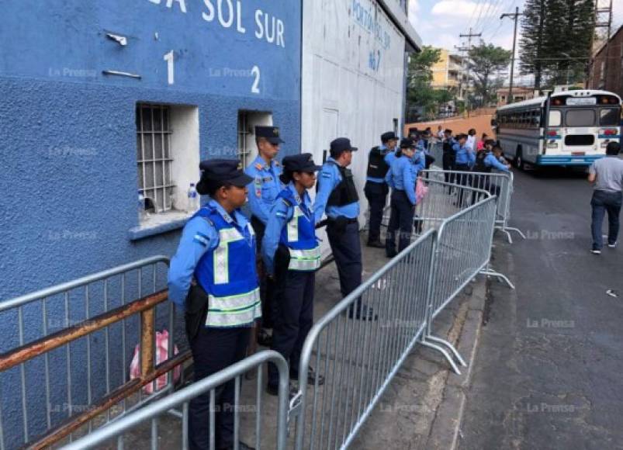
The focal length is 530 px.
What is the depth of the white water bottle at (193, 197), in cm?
483.6
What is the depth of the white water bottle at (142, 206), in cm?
439.1
